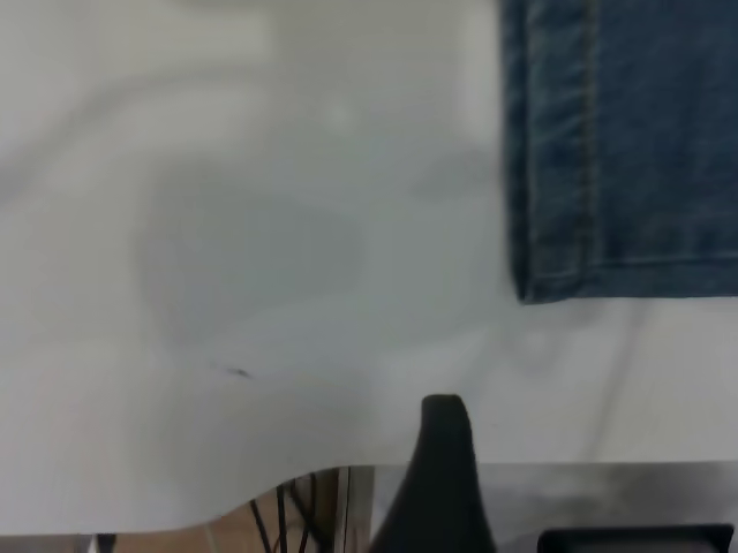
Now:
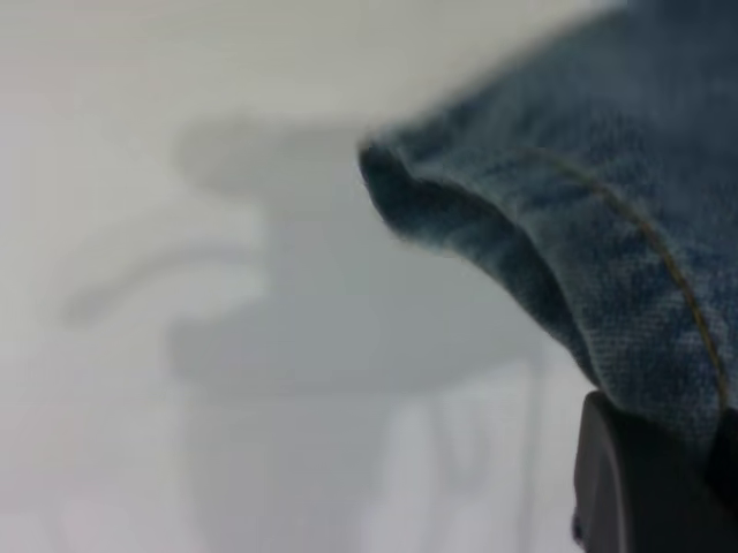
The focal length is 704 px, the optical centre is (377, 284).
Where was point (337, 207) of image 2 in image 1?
out of view
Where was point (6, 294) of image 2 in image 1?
out of view
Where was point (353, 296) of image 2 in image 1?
out of view
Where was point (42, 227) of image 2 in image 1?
out of view
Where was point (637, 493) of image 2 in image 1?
on the gripper
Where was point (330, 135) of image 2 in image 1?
out of view
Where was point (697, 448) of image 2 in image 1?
on the gripper
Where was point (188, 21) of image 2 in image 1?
out of view
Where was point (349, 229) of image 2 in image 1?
out of view
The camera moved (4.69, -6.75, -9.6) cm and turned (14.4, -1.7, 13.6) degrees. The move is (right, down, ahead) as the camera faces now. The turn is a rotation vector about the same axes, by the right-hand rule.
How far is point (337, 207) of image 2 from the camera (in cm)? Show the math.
Match in image 1: out of view, so can't triangulate
Depth by eye ~ 27.0 cm
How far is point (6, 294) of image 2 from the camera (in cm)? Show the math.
Match in image 1: out of view, so can't triangulate
Depth by eye ~ 26.7 cm
